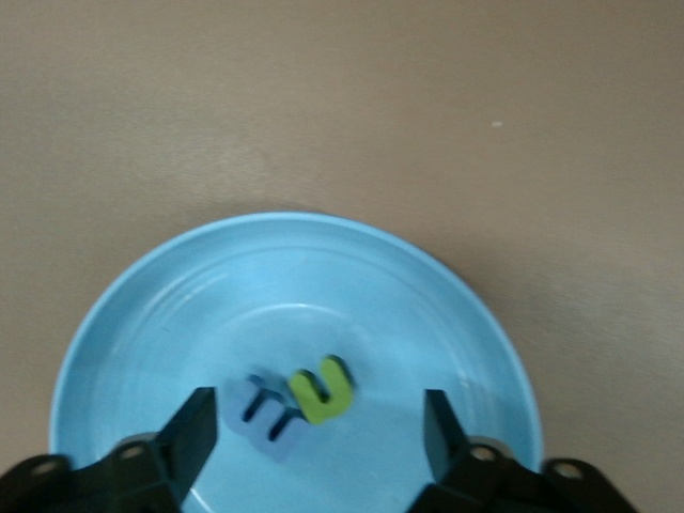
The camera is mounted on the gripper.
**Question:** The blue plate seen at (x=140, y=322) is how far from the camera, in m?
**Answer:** 0.177 meters.

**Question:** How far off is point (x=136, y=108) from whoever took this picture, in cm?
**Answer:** I'd estimate 18.6 centimeters.

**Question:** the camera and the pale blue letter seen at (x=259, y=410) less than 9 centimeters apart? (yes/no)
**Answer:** no

